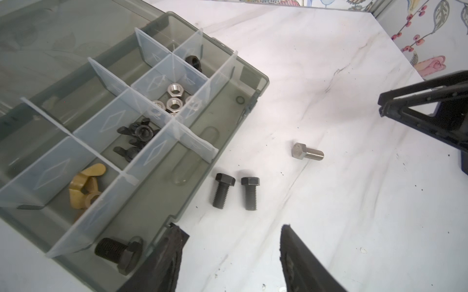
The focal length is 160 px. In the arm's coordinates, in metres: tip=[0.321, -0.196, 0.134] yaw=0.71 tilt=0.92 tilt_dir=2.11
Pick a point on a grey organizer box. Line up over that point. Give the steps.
Grey organizer box: at (150, 187)
Going straight down, the gripper lands at: (208, 229)
Gap right in the image ≈ -0.077 m
Gap up in the image ≈ 0.046 m
Image right, in the arm's axes = (cos(yaw), sin(yaw)) = (cos(0.71), sin(0.71)) = (0.758, 0.652)
Image up, in the arm's axes = (-sin(yaw), cos(yaw)) = (-0.652, 0.758)
Move = gap right × image right + gap up × image up = -0.077 × (0.758, 0.652) + 0.046 × (-0.652, 0.758) = (-0.088, -0.015) m
Target = tip + move = (0.321, -0.196) + (-0.088, -0.015) = (0.233, -0.211) m
Distance to move = √((-0.088)² + (-0.015)²) = 0.089 m
Lined up before moving (within 0.02 m)? 0.089 ≥ 0.02, so no
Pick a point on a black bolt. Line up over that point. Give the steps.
Black bolt: at (226, 180)
Going straight down, the gripper lands at: (208, 229)
Gap right in the image ≈ 0.018 m
Gap up in the image ≈ 0.052 m
Image right, in the arm's axes = (cos(yaw), sin(yaw)) = (cos(0.71), sin(0.71)) = (0.758, 0.652)
Image up, in the arm's axes = (-sin(yaw), cos(yaw)) = (-0.652, 0.758)
Move = gap right × image right + gap up × image up = 0.018 × (0.758, 0.652) + 0.052 × (-0.652, 0.758) = (-0.020, 0.051) m
Target = tip + move = (0.321, -0.196) + (-0.020, 0.051) = (0.301, -0.145) m
Distance to move = √((-0.020)² + 0.051²) = 0.055 m
Lined up before moving (within 0.02 m)? 0.055 ≥ 0.02, so no
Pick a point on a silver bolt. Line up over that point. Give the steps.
Silver bolt: at (301, 152)
Going straight down, the gripper lands at: (208, 229)
Gap right in the image ≈ 0.135 m
Gap up in the image ≈ 0.097 m
Image right, in the arm's axes = (cos(yaw), sin(yaw)) = (cos(0.71), sin(0.71)) = (0.758, 0.652)
Image up, in the arm's axes = (-sin(yaw), cos(yaw)) = (-0.652, 0.758)
Move = gap right × image right + gap up × image up = 0.135 × (0.758, 0.652) + 0.097 × (-0.652, 0.758) = (0.039, 0.162) m
Target = tip + move = (0.321, -0.196) + (0.039, 0.162) = (0.360, -0.034) m
Distance to move = √(0.039² + 0.162²) = 0.167 m
Lined up before moving (within 0.02 m)? 0.167 ≥ 0.02, so no
